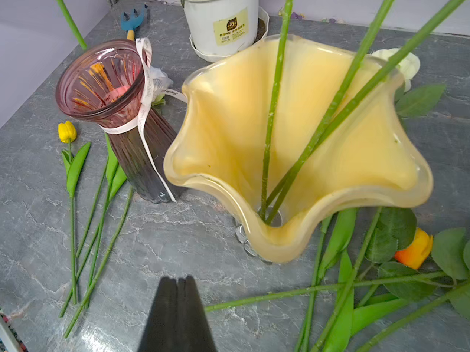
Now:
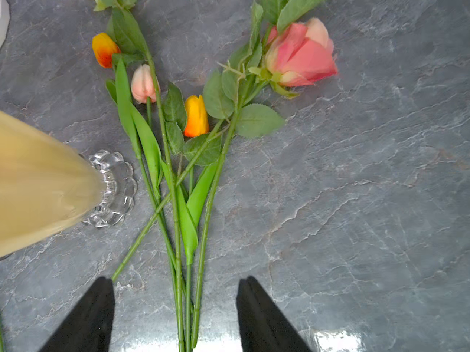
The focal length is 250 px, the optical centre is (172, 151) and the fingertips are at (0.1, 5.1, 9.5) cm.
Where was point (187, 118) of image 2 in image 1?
[409, 245]
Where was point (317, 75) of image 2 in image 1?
out of view
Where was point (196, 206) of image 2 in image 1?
[362, 321]
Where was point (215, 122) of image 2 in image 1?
[433, 269]
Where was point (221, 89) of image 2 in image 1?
[459, 249]
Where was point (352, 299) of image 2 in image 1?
out of view
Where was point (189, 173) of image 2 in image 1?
[371, 287]
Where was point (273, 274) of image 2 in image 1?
out of view
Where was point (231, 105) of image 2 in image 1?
[464, 271]
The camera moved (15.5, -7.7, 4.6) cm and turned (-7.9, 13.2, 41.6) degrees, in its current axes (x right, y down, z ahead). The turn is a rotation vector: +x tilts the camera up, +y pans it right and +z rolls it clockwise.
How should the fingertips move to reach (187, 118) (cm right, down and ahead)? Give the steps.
In image 1: (409, 245)
Lens distortion: small
Corrected for the turn = (409, 245) rotated by (7.9, -13.2, -41.6) degrees = (313, 67)
Disparity in x = 313 - 187 = 126 px
Pixels from centre = 313 - 172 = 141 px
Depth = (focal length * move right - pixels from centre * move ahead) / disparity = (250 * 15.5 - 141 * 4.6) / 126 = (3875 - 648.6) / 126 = 3226.4 / 126 = 25.6 cm
Right of the camera: about 1.5 cm
Down from the camera: about -3.1 cm
Offset = (right, down, depth) - fingertips = (1.5, -3.1, 25.6) - (0.1, 5.1, 9.5) = (1.4, -8.2, 16.1) cm
Is that point where the fingertips would close? no
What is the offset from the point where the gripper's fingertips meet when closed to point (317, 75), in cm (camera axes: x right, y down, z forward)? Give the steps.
In image 1: out of view, so can't triangulate
Depth by eye: about 22.6 cm
Right of the camera: about 13.1 cm
Down from the camera: about -6.3 cm
Offset = (right, down, depth) - fingertips = (13.1, -6.3, 22.6) - (0.1, 5.1, 9.5) = (13.0, -11.4, 13.1) cm
Is that point where the fingertips would close? no
